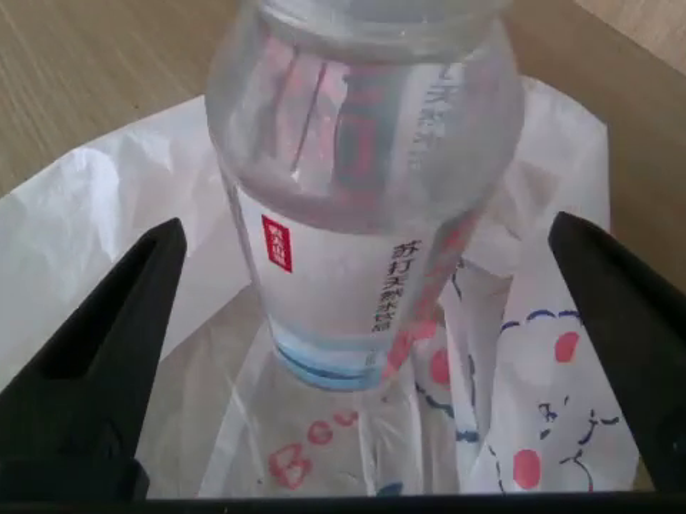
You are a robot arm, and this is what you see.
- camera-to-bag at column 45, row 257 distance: 0.172 m
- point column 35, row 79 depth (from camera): 0.286 m
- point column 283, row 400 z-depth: 0.199 m
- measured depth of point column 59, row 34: 0.307 m
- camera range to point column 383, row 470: 0.183 m
